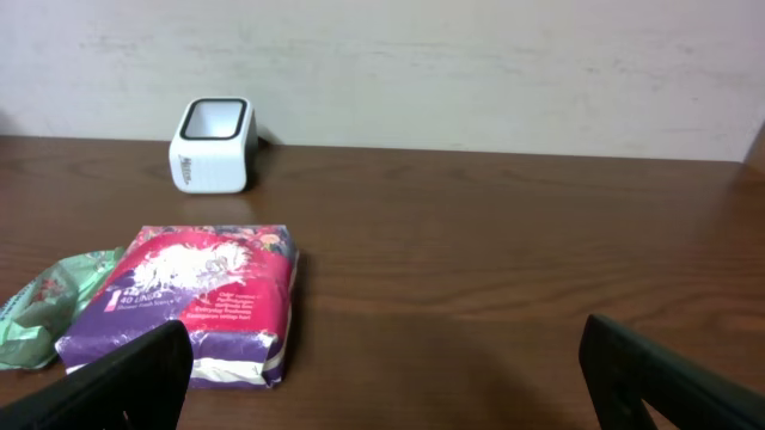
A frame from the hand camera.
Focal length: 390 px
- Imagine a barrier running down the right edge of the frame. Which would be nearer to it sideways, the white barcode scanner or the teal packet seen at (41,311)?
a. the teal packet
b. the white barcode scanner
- b. the white barcode scanner
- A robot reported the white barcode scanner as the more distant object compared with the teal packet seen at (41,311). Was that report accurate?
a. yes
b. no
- a. yes
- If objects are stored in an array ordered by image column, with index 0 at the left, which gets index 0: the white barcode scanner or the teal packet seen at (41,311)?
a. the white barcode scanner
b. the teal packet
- b. the teal packet
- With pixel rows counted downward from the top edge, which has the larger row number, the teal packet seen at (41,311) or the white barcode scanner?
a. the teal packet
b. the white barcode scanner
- a. the teal packet
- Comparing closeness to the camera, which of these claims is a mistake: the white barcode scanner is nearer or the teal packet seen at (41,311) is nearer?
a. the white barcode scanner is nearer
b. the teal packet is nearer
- a. the white barcode scanner is nearer
